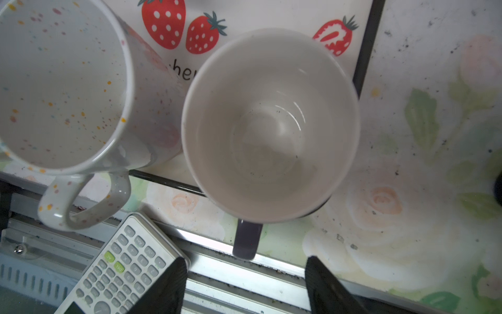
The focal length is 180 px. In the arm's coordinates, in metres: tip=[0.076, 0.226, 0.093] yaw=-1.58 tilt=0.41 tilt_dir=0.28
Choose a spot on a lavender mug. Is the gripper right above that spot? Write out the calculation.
Lavender mug: at (271, 122)
Spot straight below the gripper: (254, 212)
Error right in the picture ~ 0.016 m
Error up in the picture ~ 0.083 m
Picture right, in the arm's axes = (cos(yaw), sin(yaw)) = (cos(-1.58), sin(-1.58)) = (-0.009, -1.000)
Picture up, in the arm's axes = (-sin(yaw), cos(yaw)) = (1.000, -0.009)
Move = error right * picture right + error up * picture up = 0.016 * (-0.009, -1.000) + 0.083 * (1.000, -0.009) = (0.083, -0.017) m
Target = tip + move = (0.076, 0.226) + (0.083, -0.017) = (0.159, 0.209) m
Distance to move = sqrt(0.083**2 + (-0.017)**2) = 0.085 m
Lined up (within 0.02 m)? 0.085 >= 0.02, so no
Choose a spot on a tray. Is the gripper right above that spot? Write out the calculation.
Tray: at (368, 41)
Spot straight below the gripper: (254, 212)
Error right in the picture ~ 0.095 m
Error up in the picture ~ 0.144 m
Picture right, in the arm's axes = (cos(yaw), sin(yaw)) = (cos(-1.58), sin(-1.58)) = (-0.009, -1.000)
Picture up, in the arm's axes = (-sin(yaw), cos(yaw)) = (1.000, -0.009)
Move = error right * picture right + error up * picture up = 0.095 * (-0.009, -1.000) + 0.144 * (1.000, -0.009) = (0.143, -0.096) m
Target = tip + move = (0.076, 0.226) + (0.143, -0.096) = (0.219, 0.130) m
Distance to move = sqrt(0.143**2 + (-0.096)**2) = 0.172 m
Lined up (within 0.02 m)? 0.172 >= 0.02, so no
